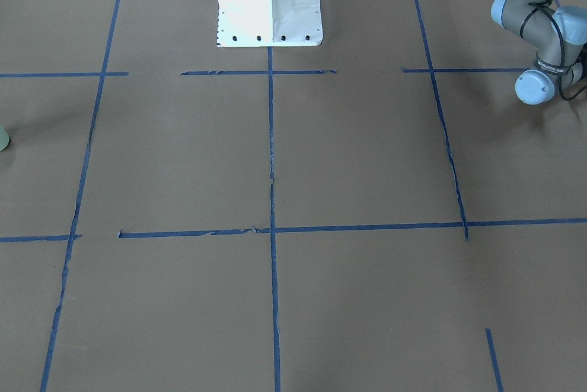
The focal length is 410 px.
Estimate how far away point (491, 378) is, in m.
0.734
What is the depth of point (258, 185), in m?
0.879
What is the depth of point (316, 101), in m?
0.969
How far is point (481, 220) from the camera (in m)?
0.864
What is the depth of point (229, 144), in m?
0.913
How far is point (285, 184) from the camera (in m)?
0.878
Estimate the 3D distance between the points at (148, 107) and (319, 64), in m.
0.419
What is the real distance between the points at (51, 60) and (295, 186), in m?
0.670
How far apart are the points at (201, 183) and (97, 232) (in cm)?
22.4
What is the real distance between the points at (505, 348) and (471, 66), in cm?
66.1
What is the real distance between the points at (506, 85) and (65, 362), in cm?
111.6
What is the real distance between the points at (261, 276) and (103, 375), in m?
0.320
